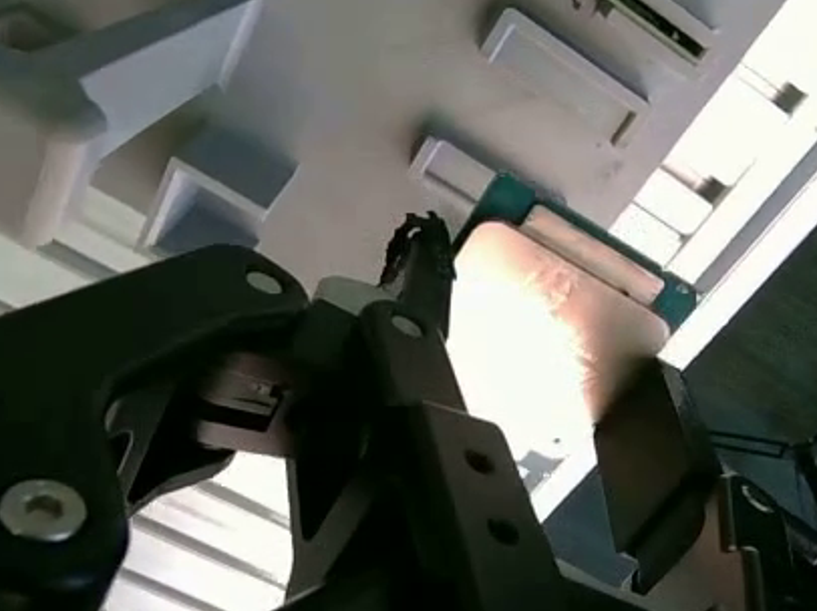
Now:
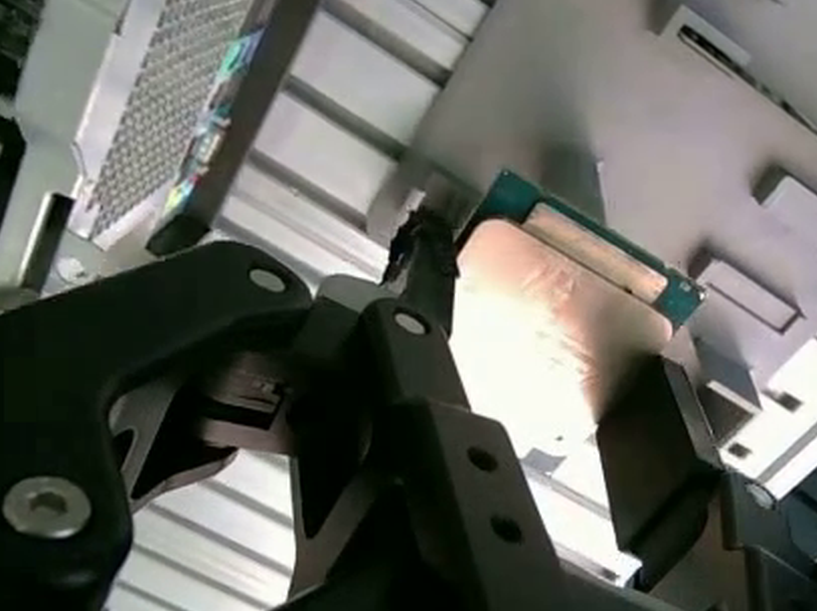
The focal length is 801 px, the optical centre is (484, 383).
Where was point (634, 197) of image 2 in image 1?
[320, 54]
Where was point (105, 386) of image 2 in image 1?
on the gripper
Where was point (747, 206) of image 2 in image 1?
[475, 63]
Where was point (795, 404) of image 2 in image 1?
hidden
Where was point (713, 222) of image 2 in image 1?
[433, 88]
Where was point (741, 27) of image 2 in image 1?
out of view
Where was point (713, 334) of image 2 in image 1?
hidden
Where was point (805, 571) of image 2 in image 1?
on the gripper
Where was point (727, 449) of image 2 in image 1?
hidden
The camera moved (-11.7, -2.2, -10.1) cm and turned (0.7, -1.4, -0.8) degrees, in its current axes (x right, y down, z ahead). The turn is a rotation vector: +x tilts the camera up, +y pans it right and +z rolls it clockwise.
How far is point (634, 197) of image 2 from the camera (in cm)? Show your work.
Match in image 1: (320, 54)
Lens distortion: small
Corrected for the turn = (320, 54) rotated by (-0.7, 1.4, 0.8) degrees = (346, 65)
Parallax in x = 346 − 634 = -288 px
Pixels from centre = 346 − 484 = -138 px
Depth = (focal length × move right − pixels from centre × move ahead) ÷ parallax = (801 × (-11.7) − (-138) × (-10.1)) ÷ (-288) = (-9371.7 − 1393.8) ÷ (-288) = -10765.5 ÷ (-288) = 37.4 cm
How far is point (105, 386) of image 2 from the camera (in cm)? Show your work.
Match in image 1: it moves with the camera, so can't triangulate
Depth ≈ 8.1 cm
